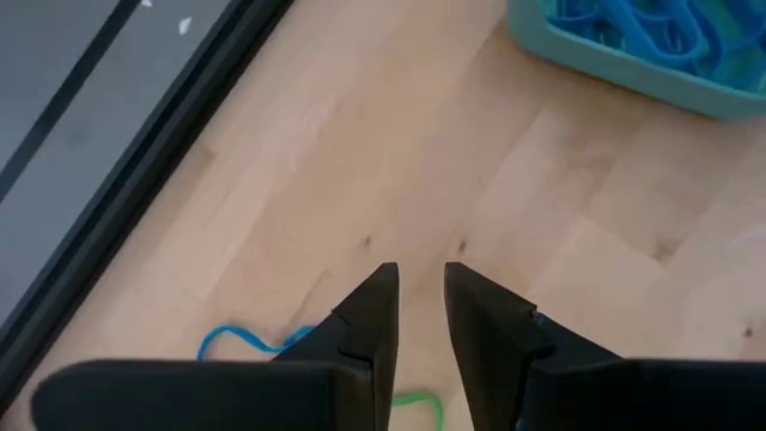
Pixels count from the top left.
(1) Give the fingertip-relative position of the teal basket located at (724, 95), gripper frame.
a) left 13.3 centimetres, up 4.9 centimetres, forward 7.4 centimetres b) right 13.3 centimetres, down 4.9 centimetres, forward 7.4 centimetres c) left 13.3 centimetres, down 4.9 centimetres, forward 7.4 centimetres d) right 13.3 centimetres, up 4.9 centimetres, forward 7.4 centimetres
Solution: d
